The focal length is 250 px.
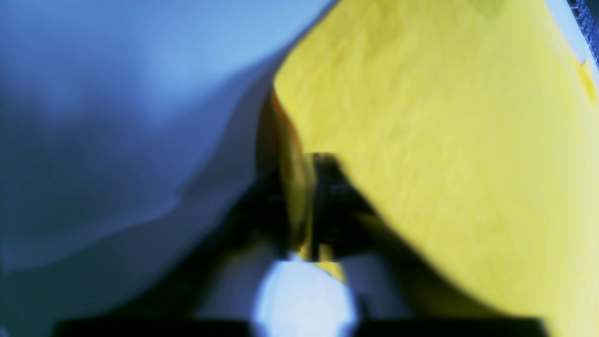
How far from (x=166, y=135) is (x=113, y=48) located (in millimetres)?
32

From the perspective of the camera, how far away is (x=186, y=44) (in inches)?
3.70

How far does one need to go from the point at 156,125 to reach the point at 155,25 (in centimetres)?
3.6

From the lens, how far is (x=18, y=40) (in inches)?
2.88

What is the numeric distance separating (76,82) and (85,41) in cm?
1.4

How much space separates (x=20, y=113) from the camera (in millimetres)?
72

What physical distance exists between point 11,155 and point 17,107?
0.046ft

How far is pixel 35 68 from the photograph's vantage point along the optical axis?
7.4 cm

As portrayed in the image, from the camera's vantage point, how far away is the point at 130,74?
85mm

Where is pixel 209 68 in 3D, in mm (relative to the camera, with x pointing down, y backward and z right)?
(-39, -97, -36)

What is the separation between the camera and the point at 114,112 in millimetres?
83

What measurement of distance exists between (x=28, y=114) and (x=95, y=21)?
0.119 feet

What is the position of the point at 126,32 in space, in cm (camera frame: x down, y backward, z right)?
(-4.8, -8.6, -6.1)

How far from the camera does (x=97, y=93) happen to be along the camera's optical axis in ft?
0.265

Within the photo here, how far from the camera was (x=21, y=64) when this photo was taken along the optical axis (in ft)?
0.239

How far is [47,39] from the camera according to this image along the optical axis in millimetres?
76

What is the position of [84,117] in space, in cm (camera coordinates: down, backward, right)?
(-1.7, -7.9, -6.9)
